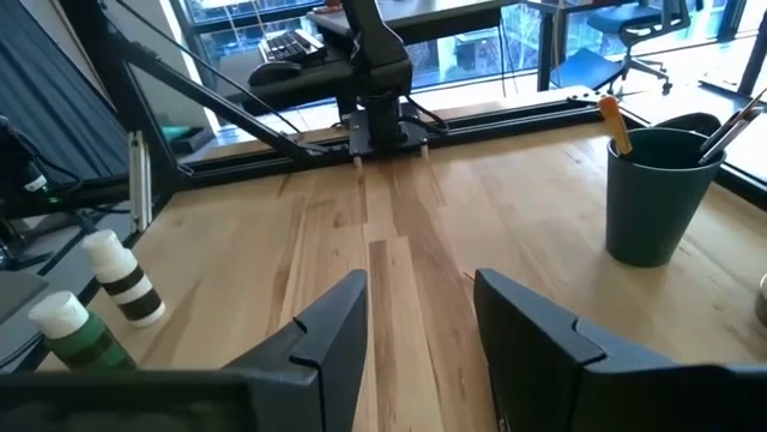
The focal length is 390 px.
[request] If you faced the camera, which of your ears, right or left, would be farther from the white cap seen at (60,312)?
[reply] left
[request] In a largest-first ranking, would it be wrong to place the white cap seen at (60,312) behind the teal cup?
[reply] no
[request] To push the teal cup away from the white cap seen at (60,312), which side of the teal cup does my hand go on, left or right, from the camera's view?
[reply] left
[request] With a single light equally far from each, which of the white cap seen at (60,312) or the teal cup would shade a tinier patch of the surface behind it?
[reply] the white cap
